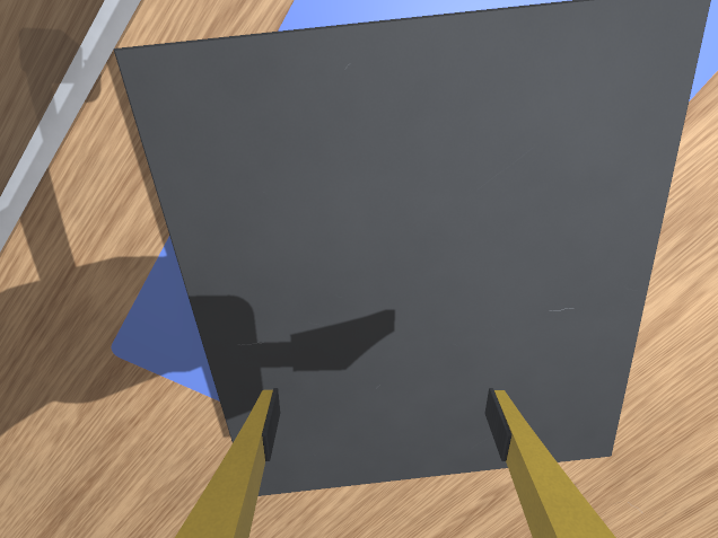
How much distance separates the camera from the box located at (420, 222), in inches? Approx. 7.7 in.
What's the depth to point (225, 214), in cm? Approx. 18.9 cm.
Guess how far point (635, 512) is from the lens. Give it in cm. Approx. 40.1 cm.
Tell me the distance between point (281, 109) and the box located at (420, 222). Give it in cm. Approx. 7.5 cm.
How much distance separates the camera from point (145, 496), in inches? Approx. 14.0 in.
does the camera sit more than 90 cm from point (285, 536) No.
